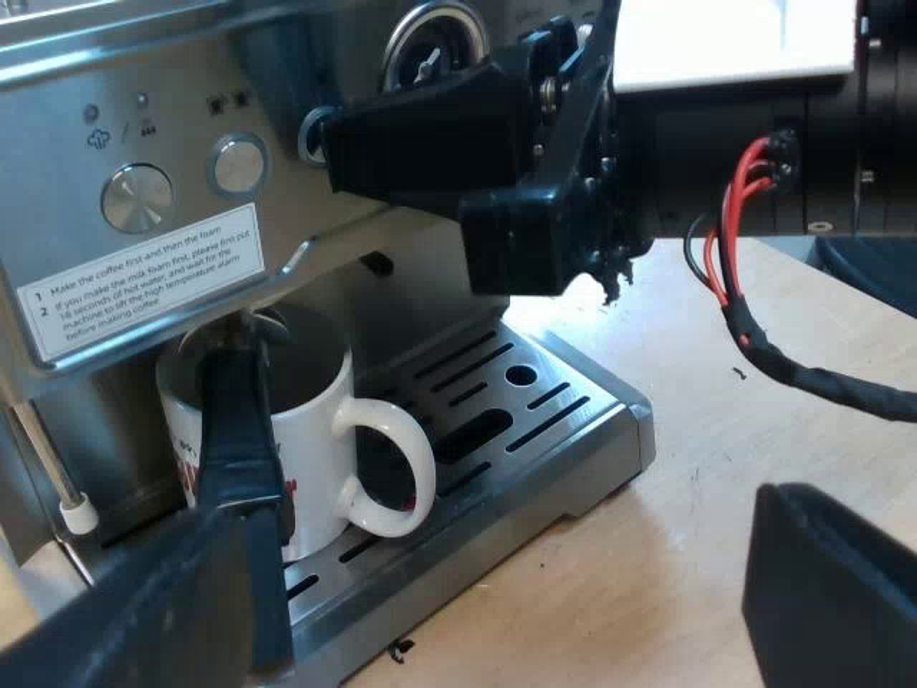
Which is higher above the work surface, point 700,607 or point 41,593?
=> Point 41,593
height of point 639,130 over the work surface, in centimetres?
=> 30.6 cm
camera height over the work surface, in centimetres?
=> 39.3 cm
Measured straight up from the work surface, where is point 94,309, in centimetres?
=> 24.6 cm
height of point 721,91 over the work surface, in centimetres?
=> 31.9 cm
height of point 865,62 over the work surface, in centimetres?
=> 32.8 cm
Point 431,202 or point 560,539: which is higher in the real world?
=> Point 431,202
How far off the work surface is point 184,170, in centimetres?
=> 27.7 cm
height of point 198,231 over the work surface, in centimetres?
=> 25.8 cm
